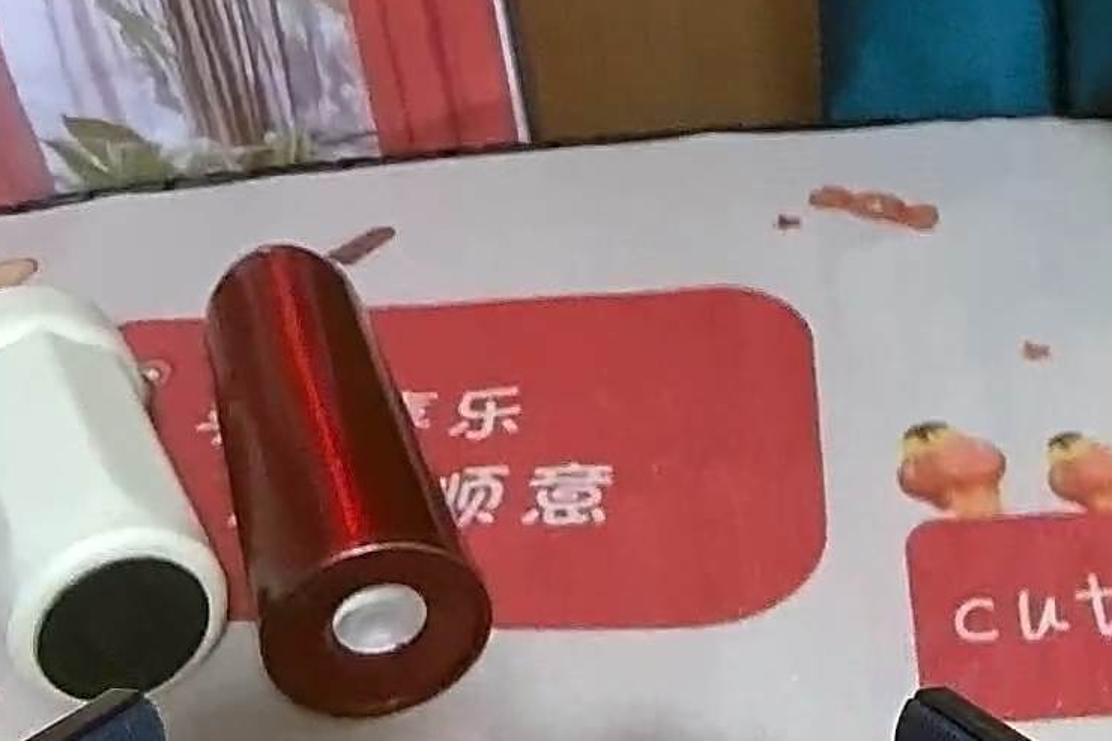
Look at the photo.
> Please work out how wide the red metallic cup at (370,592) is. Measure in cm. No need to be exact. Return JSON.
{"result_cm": 6}
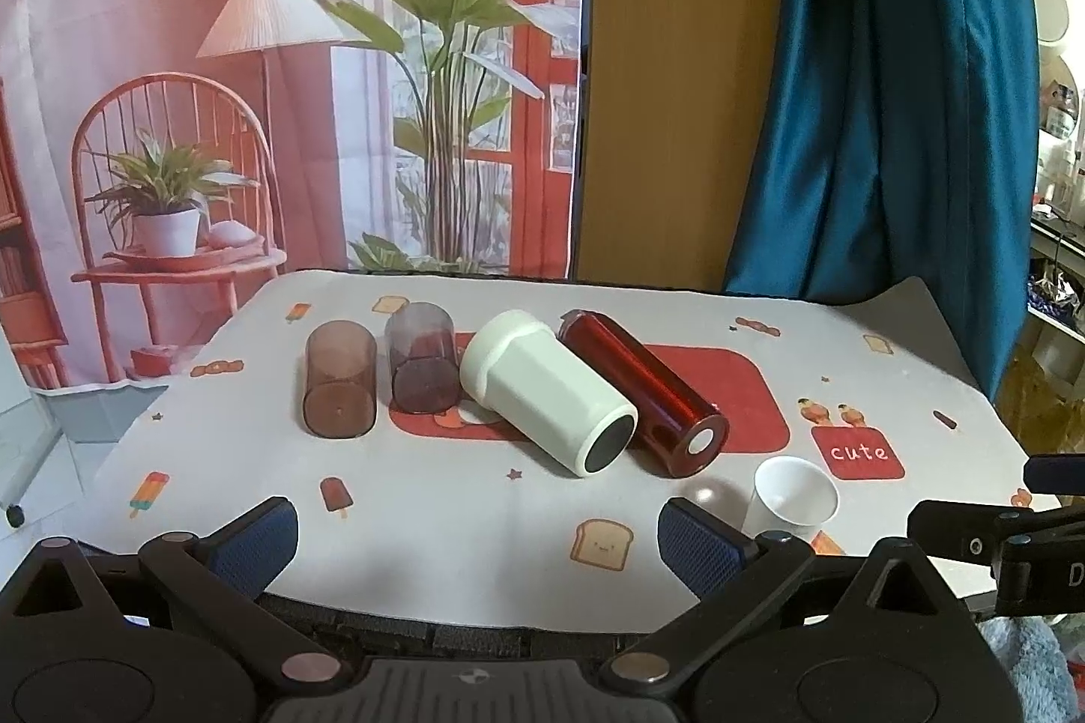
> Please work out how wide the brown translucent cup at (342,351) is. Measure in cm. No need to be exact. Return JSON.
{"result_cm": 6}
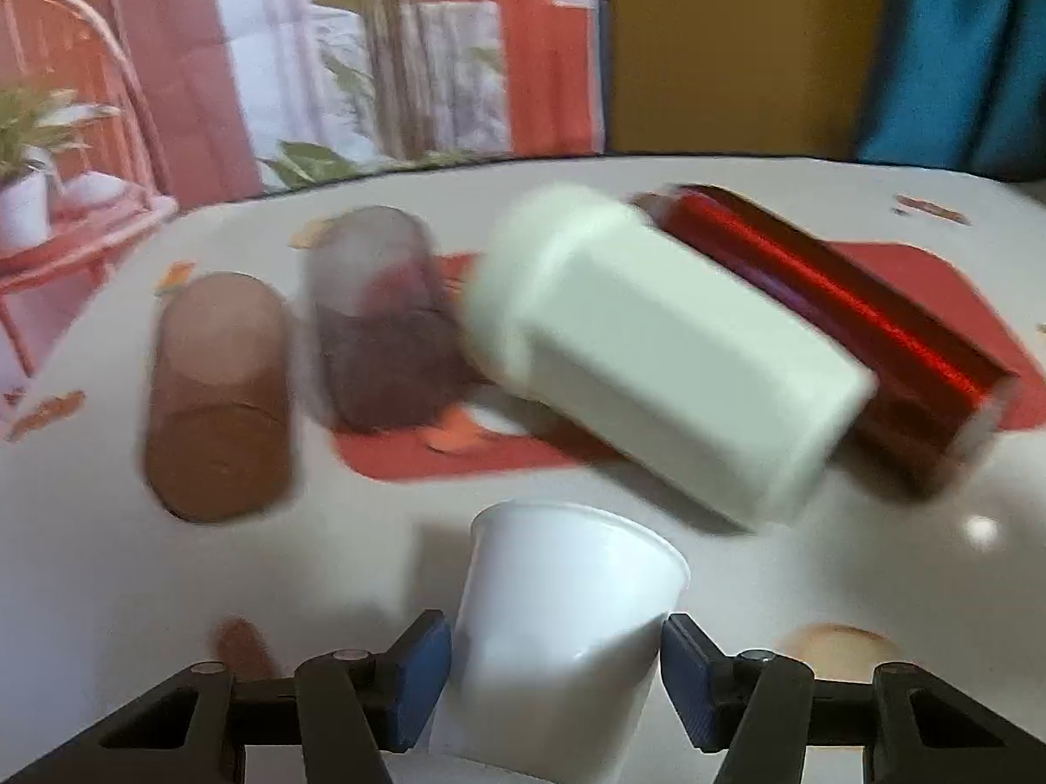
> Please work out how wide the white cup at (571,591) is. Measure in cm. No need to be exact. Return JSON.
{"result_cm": 5}
